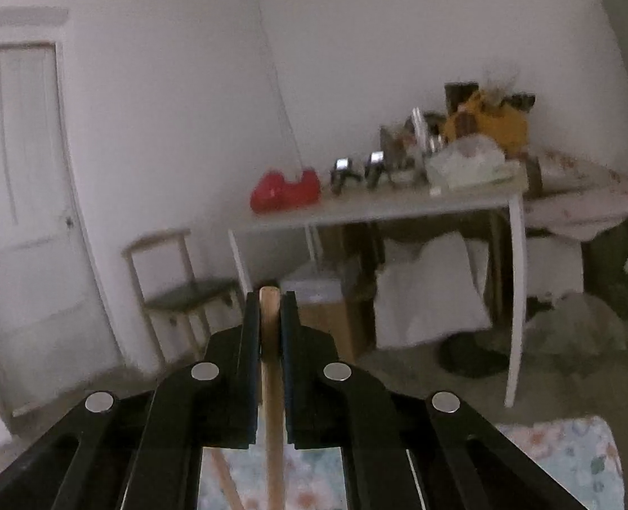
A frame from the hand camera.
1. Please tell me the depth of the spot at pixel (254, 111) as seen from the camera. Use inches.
90.6
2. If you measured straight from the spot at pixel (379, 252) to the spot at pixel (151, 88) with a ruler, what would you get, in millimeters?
1605
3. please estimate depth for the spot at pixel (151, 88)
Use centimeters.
170.2
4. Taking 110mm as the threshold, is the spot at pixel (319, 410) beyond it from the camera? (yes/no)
No
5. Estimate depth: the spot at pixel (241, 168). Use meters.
2.204
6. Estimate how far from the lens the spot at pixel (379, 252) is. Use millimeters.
1797
